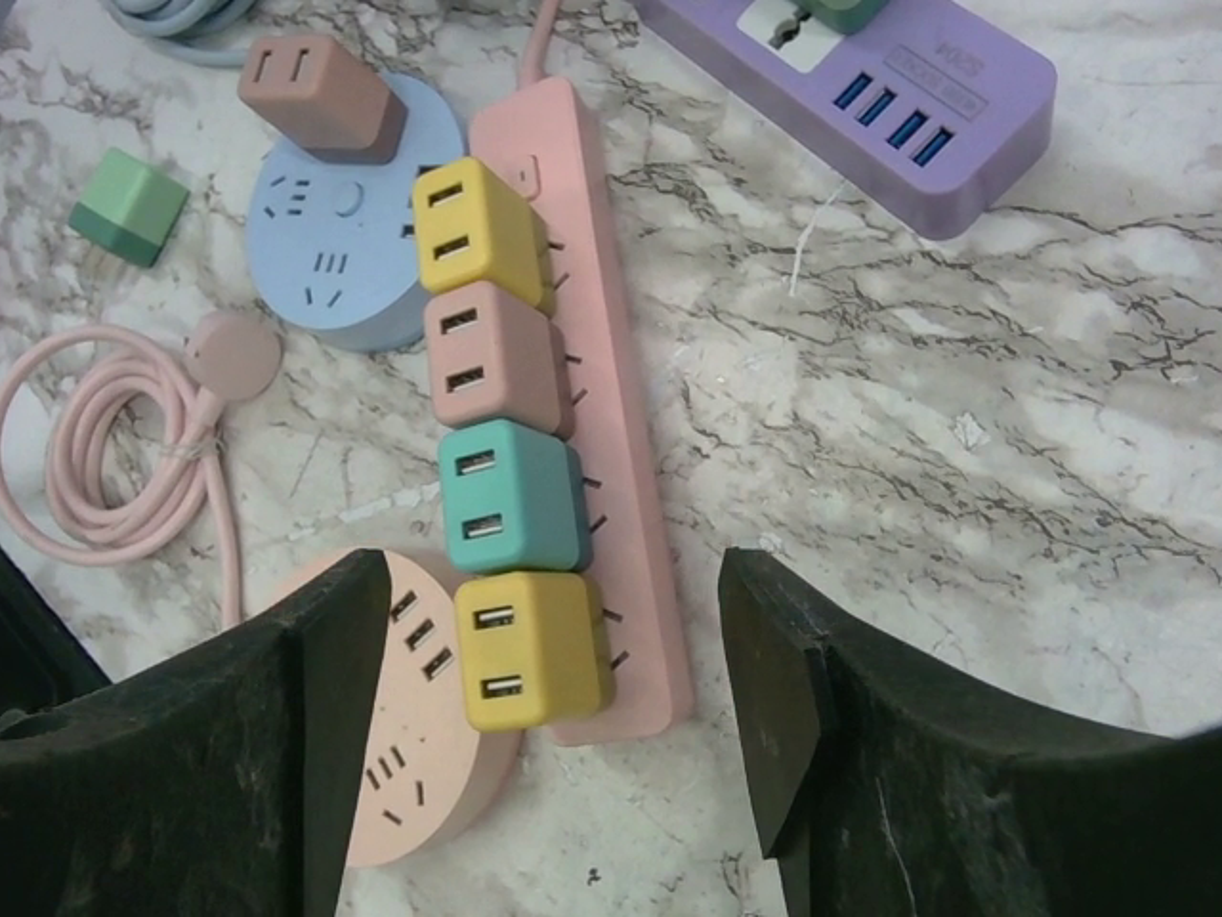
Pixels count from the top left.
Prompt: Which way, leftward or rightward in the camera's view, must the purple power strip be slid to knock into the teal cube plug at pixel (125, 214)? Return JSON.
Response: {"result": "leftward"}

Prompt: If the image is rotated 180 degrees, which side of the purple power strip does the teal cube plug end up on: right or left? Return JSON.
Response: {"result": "right"}

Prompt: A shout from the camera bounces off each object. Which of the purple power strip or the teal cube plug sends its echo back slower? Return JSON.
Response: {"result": "the teal cube plug"}

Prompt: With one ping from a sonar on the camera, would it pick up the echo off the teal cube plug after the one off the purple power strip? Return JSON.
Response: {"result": "yes"}

